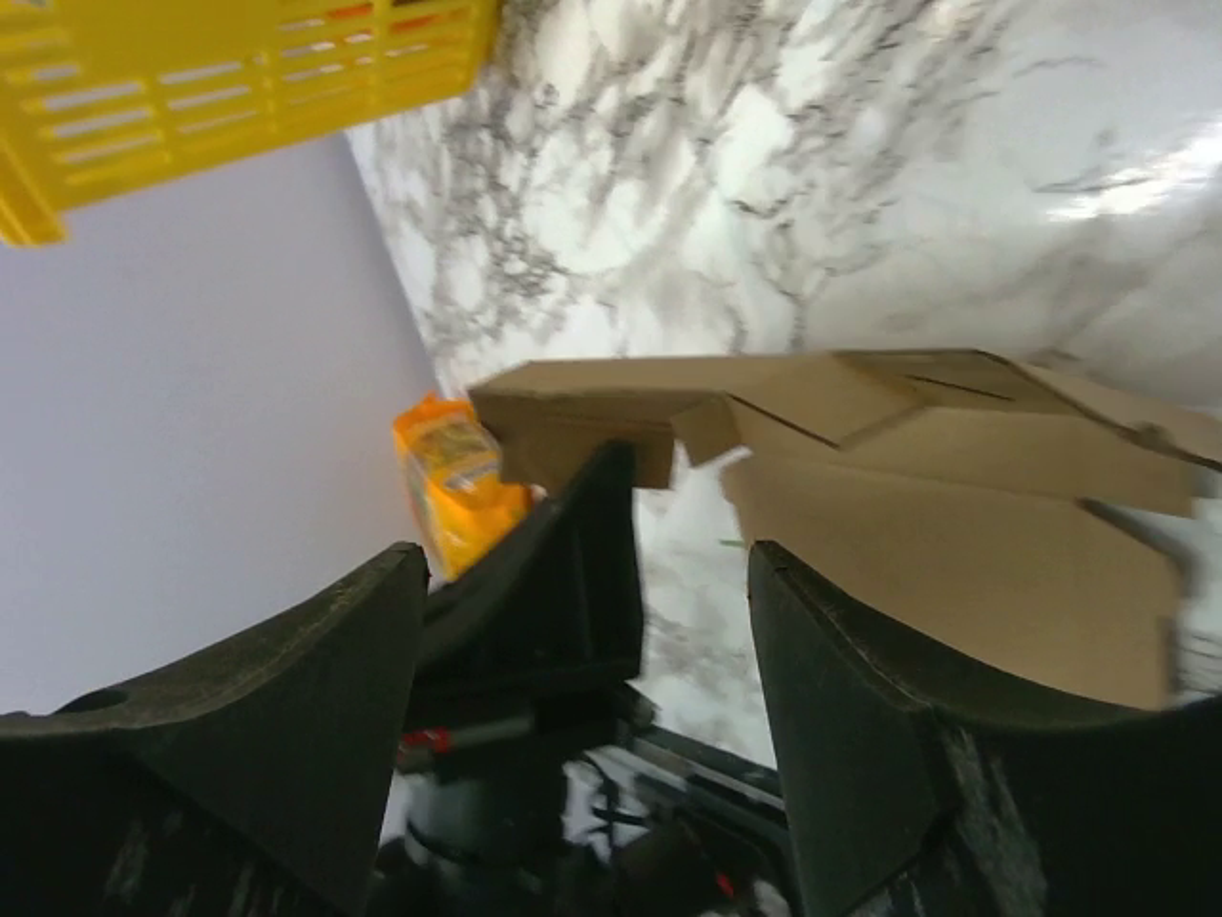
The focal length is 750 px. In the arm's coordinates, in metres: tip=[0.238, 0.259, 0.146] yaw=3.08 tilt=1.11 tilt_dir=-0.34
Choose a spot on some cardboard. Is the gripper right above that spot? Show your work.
Cardboard: at (969, 491)
Where the gripper would land: (1014, 406)
Offset right in the picture ≈ 0.001 m
Offset up in the picture ≈ -0.023 m
Picture right, in the arm's axes = (cos(yaw), sin(yaw)) = (cos(3.08), sin(3.08)) = (-0.998, 0.062)
Picture up, in the arm's axes = (-sin(yaw), cos(yaw)) = (-0.062, -0.998)
Move = offset right · picture right + offset up · picture up = 0.001 · (-0.998, 0.062) + (-0.023) · (-0.062, -0.998) = (0.000, 0.023) m
New position = tip + move = (0.238, 0.259) + (0.000, 0.023) = (0.238, 0.282) m
Distance to move = √(0.000² + 0.023²) = 0.023 m
Lined up (within 0.02 m)? 0.023 ≥ 0.02, so no
